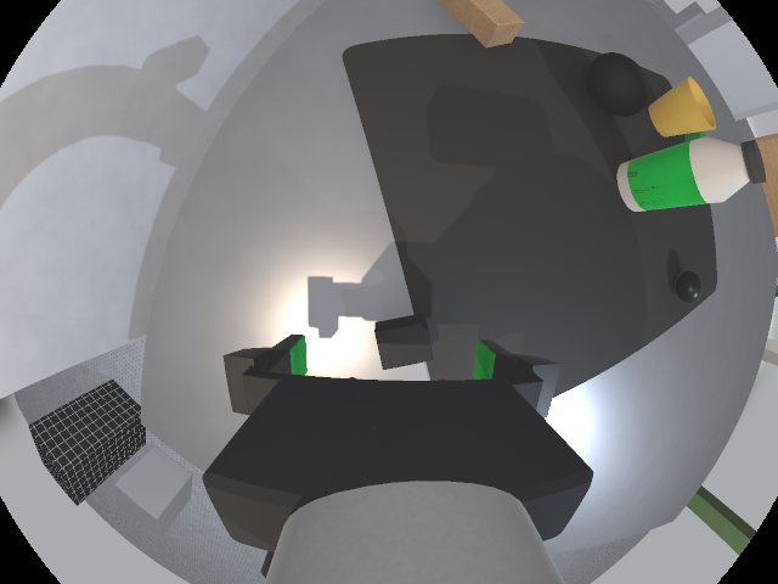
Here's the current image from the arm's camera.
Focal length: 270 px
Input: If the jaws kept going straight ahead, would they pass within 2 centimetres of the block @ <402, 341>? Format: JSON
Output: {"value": true}
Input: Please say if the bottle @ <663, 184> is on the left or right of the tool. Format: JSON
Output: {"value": "right"}
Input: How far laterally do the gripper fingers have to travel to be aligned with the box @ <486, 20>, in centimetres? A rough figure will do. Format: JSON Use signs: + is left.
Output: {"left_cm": -8}
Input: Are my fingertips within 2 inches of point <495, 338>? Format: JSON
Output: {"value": false}
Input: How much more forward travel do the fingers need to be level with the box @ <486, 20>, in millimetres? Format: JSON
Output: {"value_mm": 10}
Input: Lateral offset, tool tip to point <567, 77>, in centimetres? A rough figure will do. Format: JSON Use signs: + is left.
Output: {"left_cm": -18}
